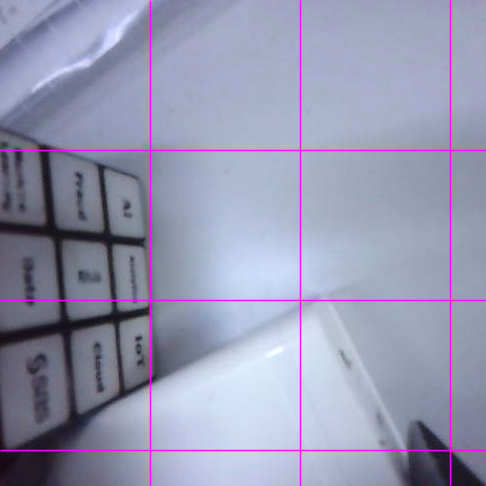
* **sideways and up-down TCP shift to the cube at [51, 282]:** left: 3 cm, up: 3 cm
